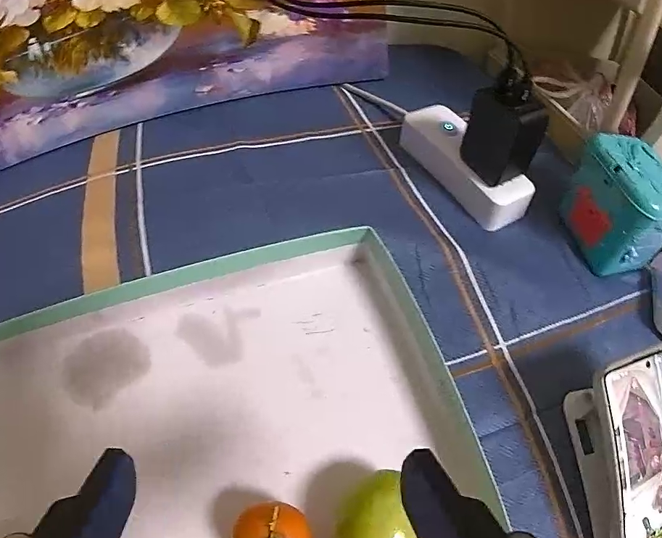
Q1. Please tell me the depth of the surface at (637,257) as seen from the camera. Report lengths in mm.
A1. Its depth is about 281 mm.

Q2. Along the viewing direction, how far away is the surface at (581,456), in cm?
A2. 21.5 cm from the camera.

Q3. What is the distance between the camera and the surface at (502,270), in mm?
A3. Depth: 288 mm.

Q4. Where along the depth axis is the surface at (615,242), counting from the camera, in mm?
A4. Its depth is about 272 mm.

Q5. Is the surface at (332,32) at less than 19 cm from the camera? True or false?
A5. false

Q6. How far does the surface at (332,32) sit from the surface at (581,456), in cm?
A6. ~39.5 cm

